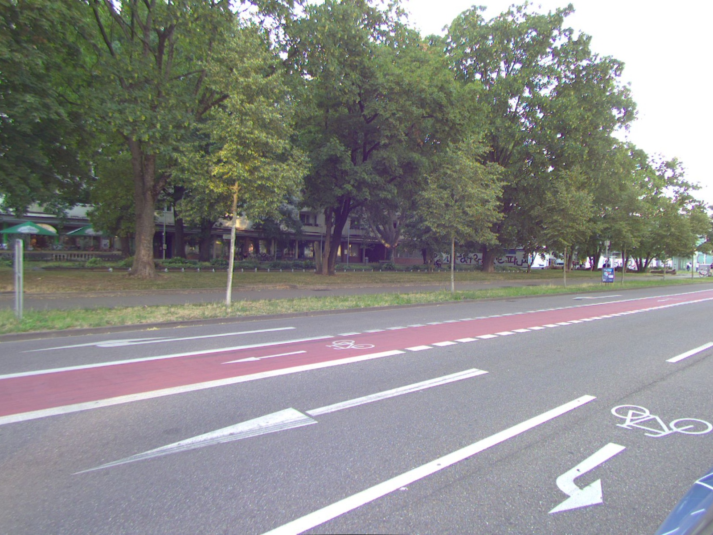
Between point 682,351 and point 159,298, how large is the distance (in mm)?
13481

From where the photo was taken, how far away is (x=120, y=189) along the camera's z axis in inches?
783

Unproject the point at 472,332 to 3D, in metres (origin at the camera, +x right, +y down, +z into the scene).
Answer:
(2.46, 1.34, 9.46)

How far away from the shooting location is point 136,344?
776 cm

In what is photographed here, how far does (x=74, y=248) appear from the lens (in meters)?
44.5

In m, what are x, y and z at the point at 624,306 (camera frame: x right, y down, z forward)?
(9.39, 1.32, 15.54)

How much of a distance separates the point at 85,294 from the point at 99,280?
8.01 feet

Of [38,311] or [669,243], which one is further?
[669,243]

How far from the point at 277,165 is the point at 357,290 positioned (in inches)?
317

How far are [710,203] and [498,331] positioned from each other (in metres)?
54.1

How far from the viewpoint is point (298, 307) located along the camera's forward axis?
12922mm

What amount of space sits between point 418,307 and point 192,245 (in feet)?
151

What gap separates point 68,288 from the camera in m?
14.1

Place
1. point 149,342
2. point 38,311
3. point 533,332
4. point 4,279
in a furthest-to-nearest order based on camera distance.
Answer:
1. point 4,279
2. point 38,311
3. point 533,332
4. point 149,342

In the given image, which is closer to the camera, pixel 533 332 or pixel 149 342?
pixel 149 342

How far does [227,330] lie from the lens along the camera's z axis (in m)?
9.42

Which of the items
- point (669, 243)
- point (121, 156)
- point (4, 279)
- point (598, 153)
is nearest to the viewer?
point (4, 279)

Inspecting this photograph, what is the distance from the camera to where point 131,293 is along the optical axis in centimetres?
1470

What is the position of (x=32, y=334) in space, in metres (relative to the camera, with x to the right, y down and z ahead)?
(-6.12, 1.21, 8.34)

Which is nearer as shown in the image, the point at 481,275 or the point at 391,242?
the point at 481,275

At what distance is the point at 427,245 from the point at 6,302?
2113cm

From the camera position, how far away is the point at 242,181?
11.2 metres

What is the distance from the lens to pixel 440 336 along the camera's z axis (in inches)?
348
